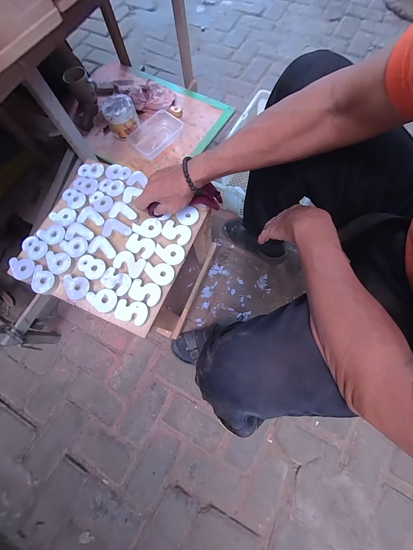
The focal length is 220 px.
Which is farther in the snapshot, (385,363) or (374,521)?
(374,521)

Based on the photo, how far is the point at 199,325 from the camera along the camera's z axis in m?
0.772

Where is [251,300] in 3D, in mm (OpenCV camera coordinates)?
(160, 92, 789)

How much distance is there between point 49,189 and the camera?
2.619ft

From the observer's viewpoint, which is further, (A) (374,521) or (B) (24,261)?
(A) (374,521)

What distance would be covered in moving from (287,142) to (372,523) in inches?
38.93

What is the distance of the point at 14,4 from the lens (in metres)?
0.327

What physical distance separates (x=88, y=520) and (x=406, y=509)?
2.939ft

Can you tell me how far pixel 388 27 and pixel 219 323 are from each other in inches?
74.43

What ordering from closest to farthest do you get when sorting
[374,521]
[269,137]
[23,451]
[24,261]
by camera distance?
[269,137] < [24,261] < [374,521] < [23,451]

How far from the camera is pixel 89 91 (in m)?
0.814

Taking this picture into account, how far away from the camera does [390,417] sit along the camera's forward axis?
7.97 inches

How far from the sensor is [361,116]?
0.876 ft

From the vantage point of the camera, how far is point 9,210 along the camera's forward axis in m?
0.765

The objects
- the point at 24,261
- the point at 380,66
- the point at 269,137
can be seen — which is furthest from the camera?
the point at 24,261

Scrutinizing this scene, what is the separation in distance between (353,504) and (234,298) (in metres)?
0.664

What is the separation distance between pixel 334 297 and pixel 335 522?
0.783m

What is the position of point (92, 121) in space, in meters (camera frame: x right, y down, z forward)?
(-0.404, -0.542, 0.785)

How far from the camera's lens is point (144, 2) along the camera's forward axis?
140.3cm

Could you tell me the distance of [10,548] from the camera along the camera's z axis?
0.626 meters

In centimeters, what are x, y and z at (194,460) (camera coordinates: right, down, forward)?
(-3.5, 55.9, 67.4)

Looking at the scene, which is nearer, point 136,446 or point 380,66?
point 380,66

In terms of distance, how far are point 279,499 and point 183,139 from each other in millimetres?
1135
